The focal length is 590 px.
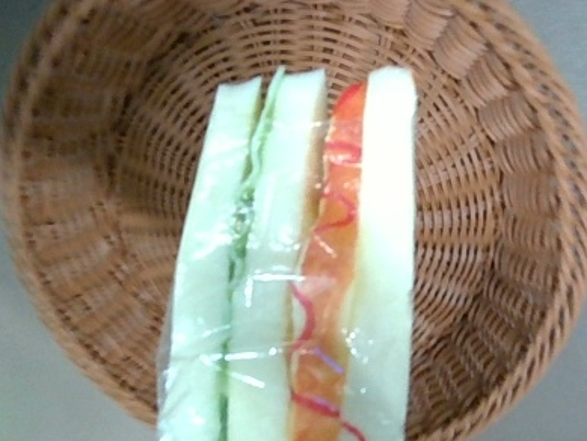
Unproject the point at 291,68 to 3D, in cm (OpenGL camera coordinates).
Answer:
(0.0, 7.4, -29.7)

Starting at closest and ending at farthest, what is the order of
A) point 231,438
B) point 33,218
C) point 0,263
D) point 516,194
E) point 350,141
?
point 231,438, point 350,141, point 516,194, point 33,218, point 0,263

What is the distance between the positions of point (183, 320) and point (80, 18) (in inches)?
7.42

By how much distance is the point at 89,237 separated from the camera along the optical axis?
0.342m

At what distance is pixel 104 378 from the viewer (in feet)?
1.104

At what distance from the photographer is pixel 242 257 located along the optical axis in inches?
5.26

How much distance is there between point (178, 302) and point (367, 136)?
0.058 m

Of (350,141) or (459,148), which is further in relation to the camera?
(459,148)

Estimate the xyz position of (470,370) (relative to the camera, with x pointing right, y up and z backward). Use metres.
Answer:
(0.098, -0.083, -0.311)

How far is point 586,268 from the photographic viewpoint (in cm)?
25.8

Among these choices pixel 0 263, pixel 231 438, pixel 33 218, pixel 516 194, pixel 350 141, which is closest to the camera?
pixel 231 438

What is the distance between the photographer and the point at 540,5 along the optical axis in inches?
10.85

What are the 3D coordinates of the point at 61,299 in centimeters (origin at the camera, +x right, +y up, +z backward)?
(-12.4, -4.4, -33.1)

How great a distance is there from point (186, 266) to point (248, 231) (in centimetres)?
1.6

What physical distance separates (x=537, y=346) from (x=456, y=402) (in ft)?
0.199

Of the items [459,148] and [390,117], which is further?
[459,148]

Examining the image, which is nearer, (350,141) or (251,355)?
(251,355)

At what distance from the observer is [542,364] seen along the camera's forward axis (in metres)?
0.279

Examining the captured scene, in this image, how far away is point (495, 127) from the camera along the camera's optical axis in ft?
0.913

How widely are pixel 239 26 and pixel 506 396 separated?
23.1 centimetres

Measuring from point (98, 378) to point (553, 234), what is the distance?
0.255 metres

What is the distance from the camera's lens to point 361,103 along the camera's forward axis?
0.479 feet

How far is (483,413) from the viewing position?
0.964 ft
